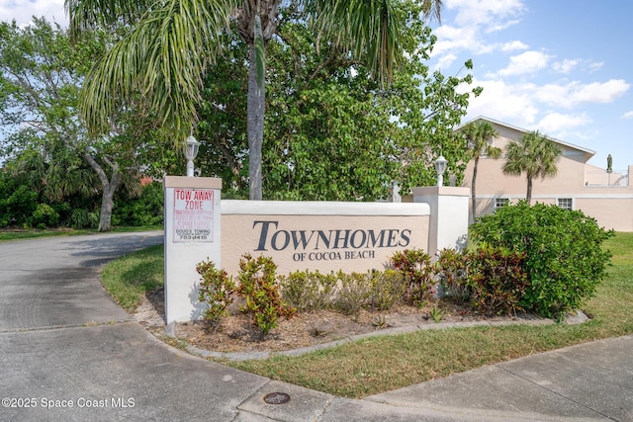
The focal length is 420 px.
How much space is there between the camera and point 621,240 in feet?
66.7

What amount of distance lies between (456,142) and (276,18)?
525 cm

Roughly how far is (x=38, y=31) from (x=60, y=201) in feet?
32.5

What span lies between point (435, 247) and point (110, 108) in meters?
6.08

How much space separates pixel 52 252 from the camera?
14.7m

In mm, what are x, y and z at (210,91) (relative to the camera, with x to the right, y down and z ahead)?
(-2414, -2717, 9484)

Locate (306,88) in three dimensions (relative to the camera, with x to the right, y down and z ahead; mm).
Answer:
(-243, -2870, 9773)

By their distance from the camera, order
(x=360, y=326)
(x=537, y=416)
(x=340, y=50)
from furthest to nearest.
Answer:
(x=340, y=50)
(x=360, y=326)
(x=537, y=416)

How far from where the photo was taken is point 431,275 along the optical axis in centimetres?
769

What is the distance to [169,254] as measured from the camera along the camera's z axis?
5.87 meters

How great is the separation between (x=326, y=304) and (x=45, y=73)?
71.8 ft

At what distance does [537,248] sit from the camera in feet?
20.4

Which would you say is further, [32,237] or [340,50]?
[32,237]

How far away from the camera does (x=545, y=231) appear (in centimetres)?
637

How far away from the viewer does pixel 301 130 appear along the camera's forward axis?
31.8ft

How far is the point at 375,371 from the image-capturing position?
172 inches

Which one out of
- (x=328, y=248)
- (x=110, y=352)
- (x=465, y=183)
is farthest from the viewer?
(x=465, y=183)

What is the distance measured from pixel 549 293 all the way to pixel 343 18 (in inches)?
220

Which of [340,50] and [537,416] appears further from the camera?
[340,50]

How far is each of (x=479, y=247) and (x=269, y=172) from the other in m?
5.24

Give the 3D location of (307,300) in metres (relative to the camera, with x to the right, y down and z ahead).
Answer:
(-0.14, 1.36, 6.32)

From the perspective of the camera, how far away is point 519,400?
12.7 ft

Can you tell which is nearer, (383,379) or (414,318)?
(383,379)
